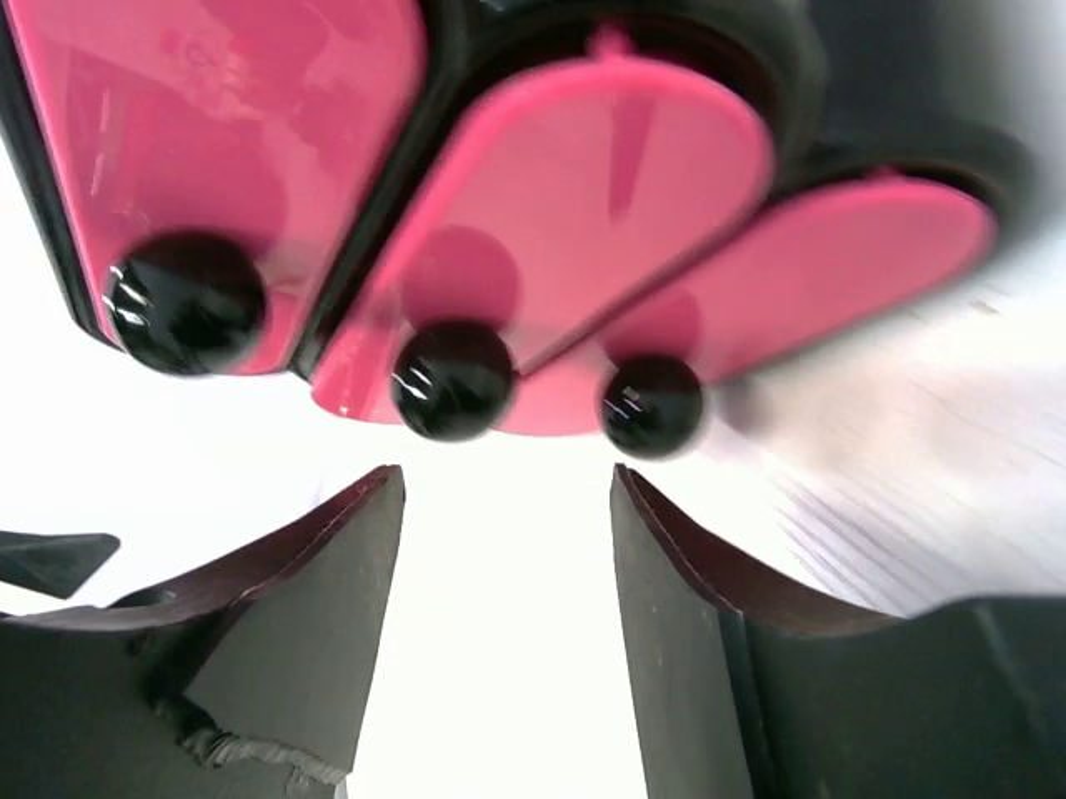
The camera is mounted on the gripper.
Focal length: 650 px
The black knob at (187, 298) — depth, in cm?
It's about 12.2 cm away.

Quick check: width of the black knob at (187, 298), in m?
0.028 m, roughly.

